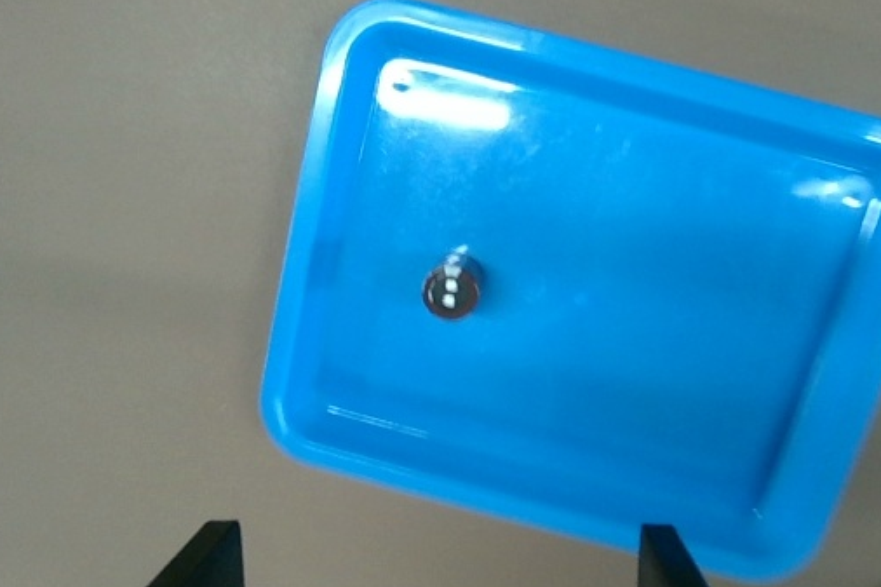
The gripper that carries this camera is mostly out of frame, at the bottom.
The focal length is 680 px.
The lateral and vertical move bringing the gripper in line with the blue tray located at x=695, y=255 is 13.1 cm right and 7.2 cm up.
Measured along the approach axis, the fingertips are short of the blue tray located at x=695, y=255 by 22.6 cm.
